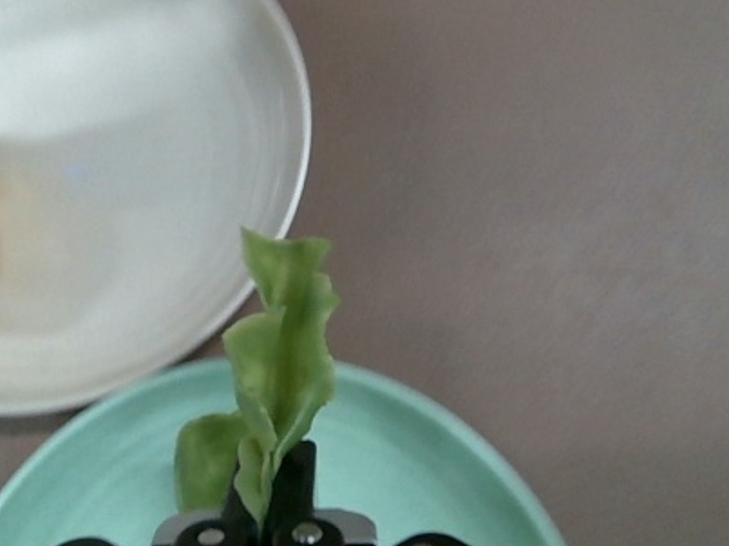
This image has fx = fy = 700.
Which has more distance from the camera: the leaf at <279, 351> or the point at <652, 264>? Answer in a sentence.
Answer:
The point at <652, 264> is further away.
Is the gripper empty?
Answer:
No, it's holding something.
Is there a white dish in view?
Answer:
Yes, a white dish is partly visible at the upper left.
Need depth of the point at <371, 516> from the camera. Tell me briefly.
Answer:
24cm from the camera.
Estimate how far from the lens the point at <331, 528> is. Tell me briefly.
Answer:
12cm.
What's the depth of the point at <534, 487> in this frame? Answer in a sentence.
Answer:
That's 24cm.
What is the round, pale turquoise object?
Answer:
A plate.
